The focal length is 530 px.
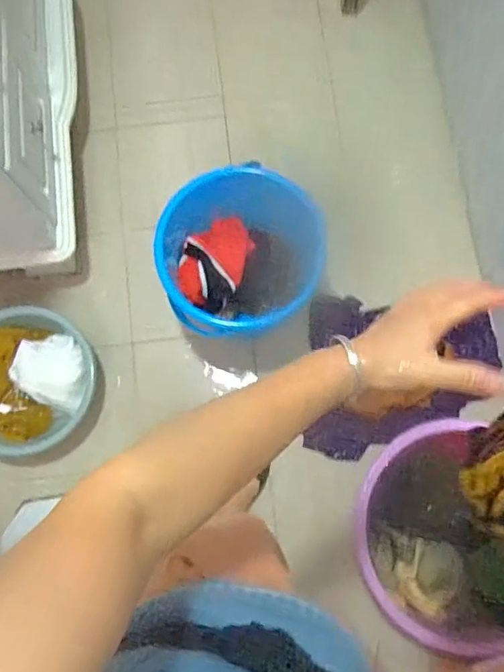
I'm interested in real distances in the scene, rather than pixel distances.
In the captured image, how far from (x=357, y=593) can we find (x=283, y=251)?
2.396 feet

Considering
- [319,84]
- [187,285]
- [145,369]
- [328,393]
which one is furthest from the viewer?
[319,84]

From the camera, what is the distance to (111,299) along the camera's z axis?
1265 millimetres

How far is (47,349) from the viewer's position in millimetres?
1162

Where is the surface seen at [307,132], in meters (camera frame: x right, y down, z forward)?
(0.149, -0.541, 1.408)

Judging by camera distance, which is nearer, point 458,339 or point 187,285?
point 187,285

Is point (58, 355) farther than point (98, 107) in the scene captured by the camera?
No

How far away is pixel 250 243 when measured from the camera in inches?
44.13

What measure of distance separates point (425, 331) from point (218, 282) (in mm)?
736

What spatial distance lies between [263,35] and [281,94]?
5.89 inches

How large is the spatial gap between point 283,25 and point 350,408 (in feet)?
3.23

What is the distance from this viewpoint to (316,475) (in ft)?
3.79

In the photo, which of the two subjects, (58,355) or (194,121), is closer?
(58,355)

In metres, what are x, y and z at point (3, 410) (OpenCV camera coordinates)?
(-0.530, 0.159, 1.126)

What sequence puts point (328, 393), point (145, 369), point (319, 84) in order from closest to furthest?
point (328, 393), point (145, 369), point (319, 84)

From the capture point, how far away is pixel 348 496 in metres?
1.13

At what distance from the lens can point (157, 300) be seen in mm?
1326

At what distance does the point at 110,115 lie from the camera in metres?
1.31

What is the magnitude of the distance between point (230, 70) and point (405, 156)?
0.50 m

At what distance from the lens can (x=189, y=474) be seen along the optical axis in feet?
1.09

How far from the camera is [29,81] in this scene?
1053 millimetres

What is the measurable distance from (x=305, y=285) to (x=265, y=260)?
0.10 meters

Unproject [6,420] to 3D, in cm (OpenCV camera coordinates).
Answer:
(-53.0, 18.2, 114.2)
